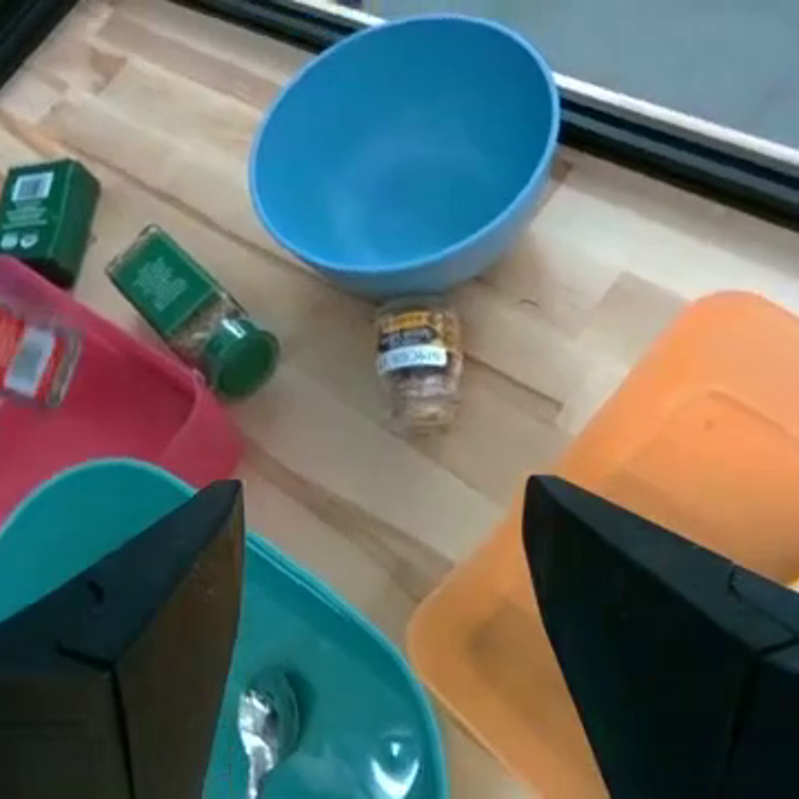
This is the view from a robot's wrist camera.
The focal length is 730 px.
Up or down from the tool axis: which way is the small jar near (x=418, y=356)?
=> down
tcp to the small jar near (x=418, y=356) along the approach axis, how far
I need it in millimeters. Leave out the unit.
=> 220
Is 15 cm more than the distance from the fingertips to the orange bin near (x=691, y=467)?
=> no
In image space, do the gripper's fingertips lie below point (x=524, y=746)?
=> no
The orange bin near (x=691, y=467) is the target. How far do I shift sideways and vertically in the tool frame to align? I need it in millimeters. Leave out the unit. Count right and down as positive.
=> [144, 82]
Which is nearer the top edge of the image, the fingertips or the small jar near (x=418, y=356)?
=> the small jar near (x=418, y=356)
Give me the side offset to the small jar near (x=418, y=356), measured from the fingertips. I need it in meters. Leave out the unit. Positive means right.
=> 0.028
